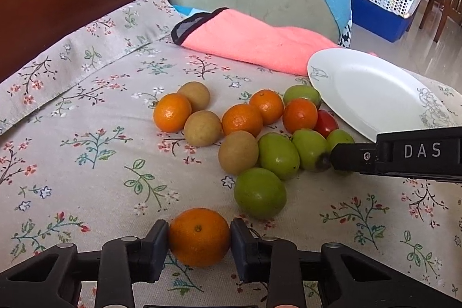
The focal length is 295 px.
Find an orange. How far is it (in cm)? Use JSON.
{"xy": [199, 236], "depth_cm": 13.4}
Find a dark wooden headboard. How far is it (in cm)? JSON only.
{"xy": [24, 13], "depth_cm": 23.9}
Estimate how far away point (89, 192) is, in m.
0.190
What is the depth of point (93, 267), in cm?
9.1
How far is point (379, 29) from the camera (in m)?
1.460
